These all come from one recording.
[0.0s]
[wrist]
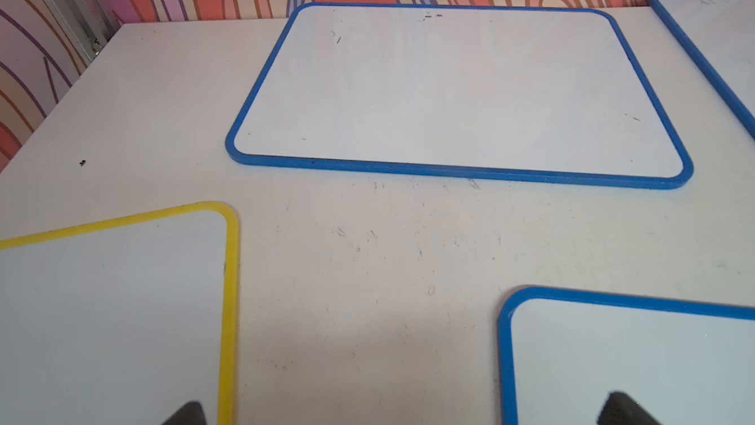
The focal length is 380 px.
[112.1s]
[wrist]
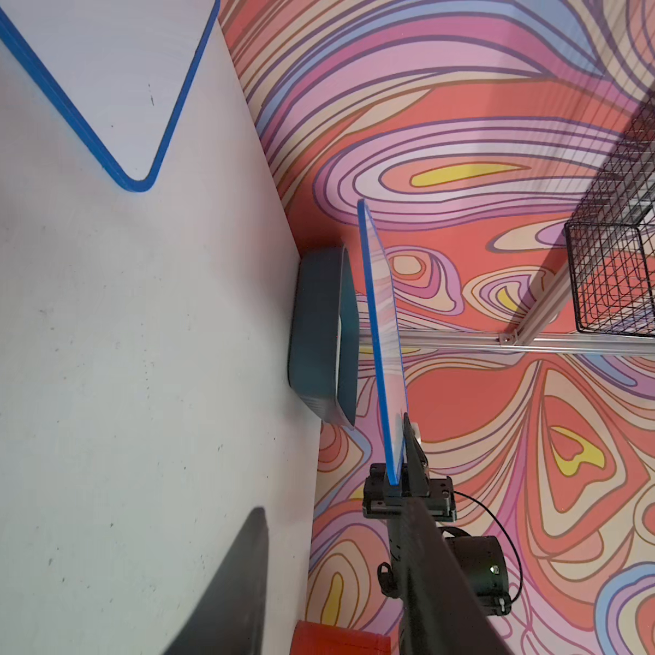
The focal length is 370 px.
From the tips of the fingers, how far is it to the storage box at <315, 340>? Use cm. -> About 42.0cm.
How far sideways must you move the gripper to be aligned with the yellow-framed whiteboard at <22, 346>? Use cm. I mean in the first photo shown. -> Left 17.1cm.
